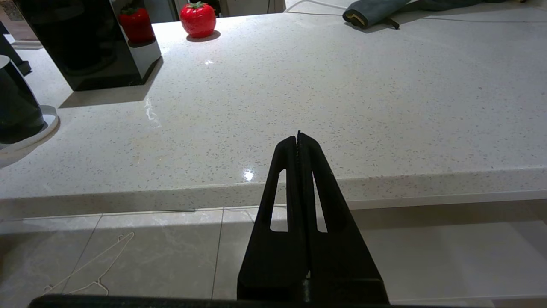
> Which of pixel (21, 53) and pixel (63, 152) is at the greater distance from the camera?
Pixel (21, 53) is further away.
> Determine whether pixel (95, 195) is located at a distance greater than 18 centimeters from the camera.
Yes
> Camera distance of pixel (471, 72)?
About 42.3 centimeters.
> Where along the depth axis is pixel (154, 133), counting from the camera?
Roughly 37.2 centimeters.
